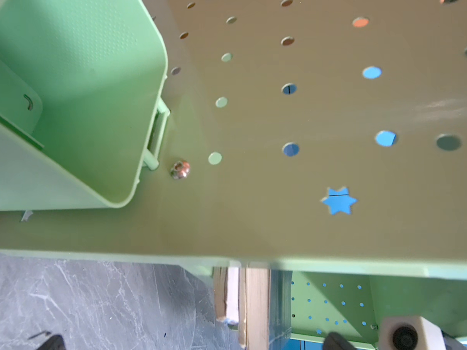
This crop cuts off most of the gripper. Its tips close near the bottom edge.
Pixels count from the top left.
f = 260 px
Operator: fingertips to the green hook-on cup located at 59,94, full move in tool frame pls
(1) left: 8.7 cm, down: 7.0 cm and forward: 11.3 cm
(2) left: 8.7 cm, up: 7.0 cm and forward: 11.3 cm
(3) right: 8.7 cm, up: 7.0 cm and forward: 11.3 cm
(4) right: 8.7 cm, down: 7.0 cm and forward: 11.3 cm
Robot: (2) left: 8.7 cm, up: 7.0 cm and forward: 11.3 cm
